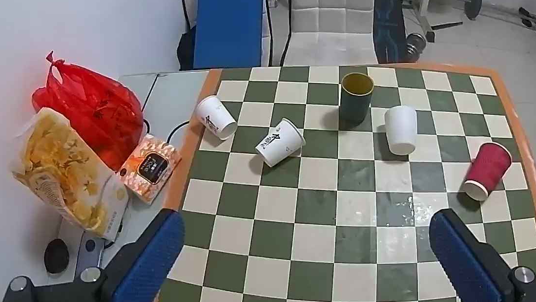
Question: in the image, relative to the smaller white cup at (282,140), is the plain white cup at (399,118) left or right?
Answer: right

Question: Horizontal direction for moving the smaller white cup at (282,140) to the red plastic bag at (106,114)? (left/right)
Answer: left

Question: With fingers that open to 0.04m, is the smaller white cup at (282,140) narrow enough for the gripper to close around it? True or false?
Answer: false

